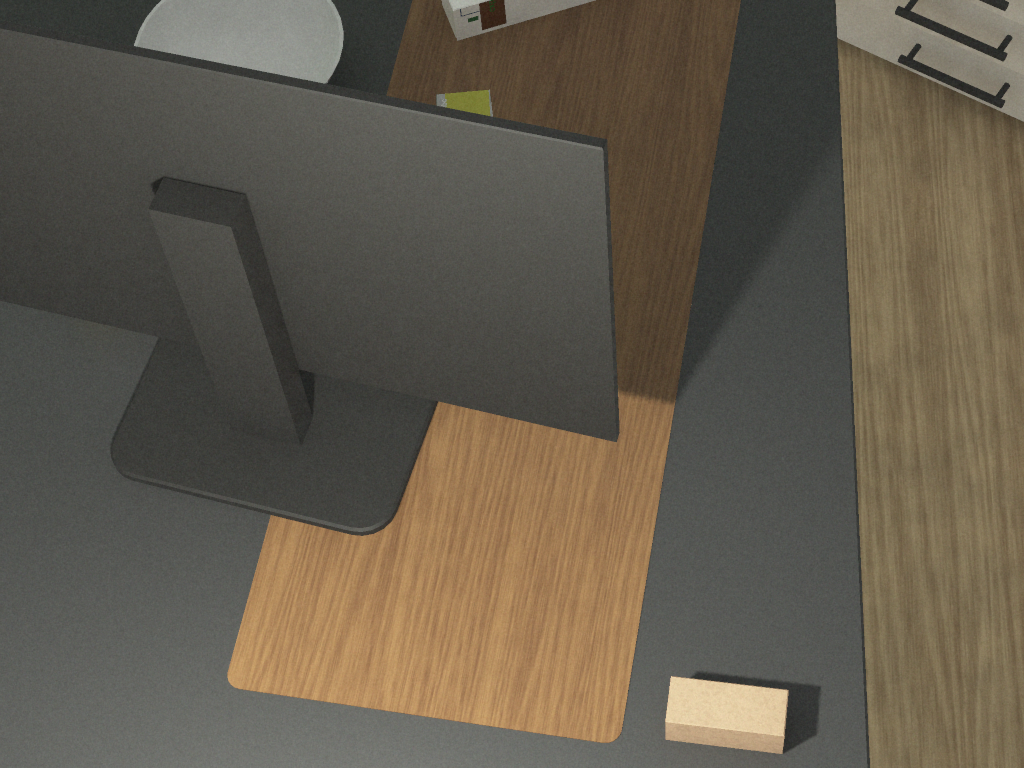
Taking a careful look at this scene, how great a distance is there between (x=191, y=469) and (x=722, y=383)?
15.40 inches

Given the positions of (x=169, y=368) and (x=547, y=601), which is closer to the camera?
(x=547, y=601)

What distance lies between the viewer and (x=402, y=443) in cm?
143.0

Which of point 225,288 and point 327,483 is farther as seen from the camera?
point 327,483

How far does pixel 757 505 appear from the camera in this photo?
1396 mm

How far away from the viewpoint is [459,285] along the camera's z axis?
123.4 cm

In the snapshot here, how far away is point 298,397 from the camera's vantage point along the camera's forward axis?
55.24 inches

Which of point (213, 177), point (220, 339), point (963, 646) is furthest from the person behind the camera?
point (963, 646)

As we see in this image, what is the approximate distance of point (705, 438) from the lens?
1.427 metres

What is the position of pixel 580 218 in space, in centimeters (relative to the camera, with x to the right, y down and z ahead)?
(3.9, -9.5, 113.3)

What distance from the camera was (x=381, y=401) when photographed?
1449 millimetres

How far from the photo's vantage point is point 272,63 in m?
1.636

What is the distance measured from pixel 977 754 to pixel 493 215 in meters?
1.143

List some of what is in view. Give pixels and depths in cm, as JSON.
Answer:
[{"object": "box", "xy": [726, 714], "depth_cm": 128.2}]

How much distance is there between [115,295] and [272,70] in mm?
329

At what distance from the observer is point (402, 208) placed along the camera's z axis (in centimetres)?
118.0

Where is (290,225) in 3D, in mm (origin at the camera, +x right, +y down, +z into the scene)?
(-138, -99, 1234)

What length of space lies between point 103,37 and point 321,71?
7.94 inches
